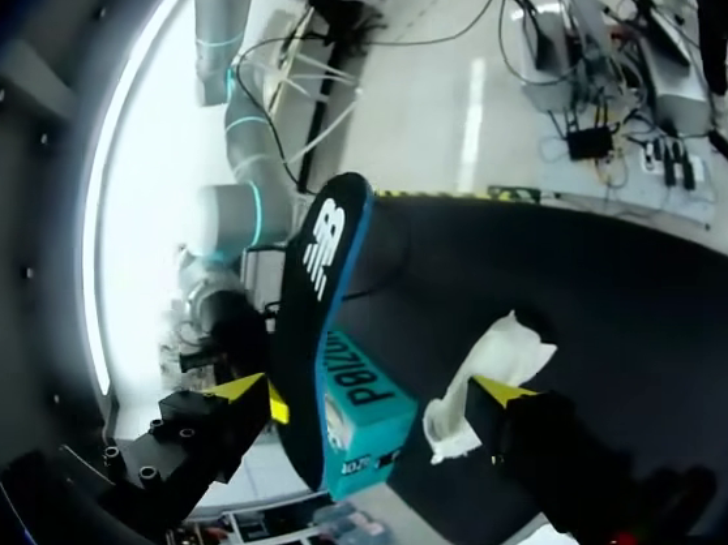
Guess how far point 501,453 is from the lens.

67 mm

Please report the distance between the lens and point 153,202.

2182 mm

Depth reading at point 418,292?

552 mm

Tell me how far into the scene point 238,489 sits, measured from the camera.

2016 mm

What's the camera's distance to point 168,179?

2218 mm

